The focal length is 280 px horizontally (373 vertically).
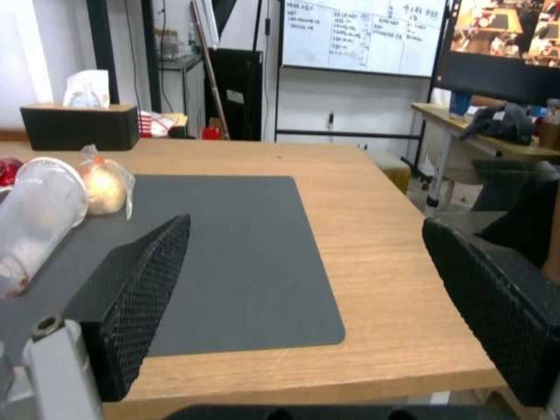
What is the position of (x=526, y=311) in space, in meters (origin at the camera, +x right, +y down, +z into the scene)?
(0.065, 0.020, 0.074)

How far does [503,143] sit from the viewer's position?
1017 millimetres

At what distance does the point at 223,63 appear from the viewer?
8.402 feet

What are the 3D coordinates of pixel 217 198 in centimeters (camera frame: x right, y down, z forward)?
(-12.0, -1.9, 52.5)

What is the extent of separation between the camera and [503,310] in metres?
0.080

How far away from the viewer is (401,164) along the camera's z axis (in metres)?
1.915

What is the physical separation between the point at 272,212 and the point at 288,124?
252.8 cm

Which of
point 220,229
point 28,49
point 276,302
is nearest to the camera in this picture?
point 276,302

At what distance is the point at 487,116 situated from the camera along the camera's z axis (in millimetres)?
1038

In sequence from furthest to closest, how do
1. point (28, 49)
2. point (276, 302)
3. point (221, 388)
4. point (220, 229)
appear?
point (28, 49)
point (220, 229)
point (276, 302)
point (221, 388)

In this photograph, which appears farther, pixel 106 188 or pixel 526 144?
pixel 526 144

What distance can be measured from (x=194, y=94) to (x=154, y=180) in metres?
1.873

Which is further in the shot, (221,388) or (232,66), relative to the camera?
(232,66)

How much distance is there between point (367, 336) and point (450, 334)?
9.2cm

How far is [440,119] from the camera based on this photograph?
4.186 ft

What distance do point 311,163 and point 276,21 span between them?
2153 mm

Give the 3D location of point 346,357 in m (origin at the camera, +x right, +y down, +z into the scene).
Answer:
(0.064, 0.108, 0.278)

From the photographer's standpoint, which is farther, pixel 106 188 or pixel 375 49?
pixel 375 49

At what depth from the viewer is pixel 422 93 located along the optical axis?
3017 millimetres

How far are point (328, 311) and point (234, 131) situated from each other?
257.3cm

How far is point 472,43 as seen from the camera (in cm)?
112.7

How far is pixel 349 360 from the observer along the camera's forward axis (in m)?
0.274

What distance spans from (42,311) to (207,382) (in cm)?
20.3
